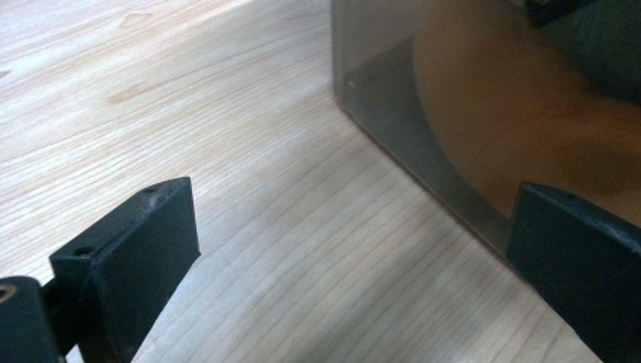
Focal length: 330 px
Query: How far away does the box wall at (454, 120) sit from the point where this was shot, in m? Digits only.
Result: 0.120
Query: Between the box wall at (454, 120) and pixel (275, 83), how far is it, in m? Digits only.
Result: 0.105
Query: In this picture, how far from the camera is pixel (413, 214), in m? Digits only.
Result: 0.151
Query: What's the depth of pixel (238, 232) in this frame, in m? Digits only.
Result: 0.143
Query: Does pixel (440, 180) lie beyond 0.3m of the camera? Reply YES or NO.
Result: NO.
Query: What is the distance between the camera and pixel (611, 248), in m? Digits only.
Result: 0.063
